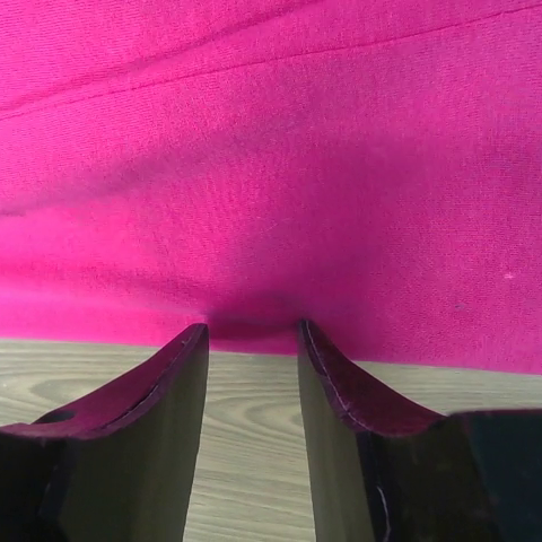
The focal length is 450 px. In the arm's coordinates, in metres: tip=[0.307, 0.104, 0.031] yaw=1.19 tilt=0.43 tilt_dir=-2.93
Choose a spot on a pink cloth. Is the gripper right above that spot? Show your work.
Pink cloth: pixel (396, 172)
Going straight down, the gripper lands at: (255, 325)
Offset right in the image ≈ 0.040 m
Offset up in the image ≈ 0.056 m
Image right, in the arm's axes = (cos(yaw), sin(yaw)) = (cos(1.19), sin(1.19)) = (0.372, 0.928)
Image up, in the arm's axes = (-sin(yaw), cos(yaw)) = (-0.928, 0.372)
Move = offset right × image right + offset up × image up = 0.040 × (0.372, 0.928) + 0.056 × (-0.928, 0.372) = (-0.037, 0.058) m
Target = tip + move = (0.307, 0.104) + (-0.037, 0.058) = (0.270, 0.162) m
Distance to move = √((-0.037)² + 0.058²) = 0.069 m
Lined up (within 0.02 m)? 0.069 ≥ 0.02, so no
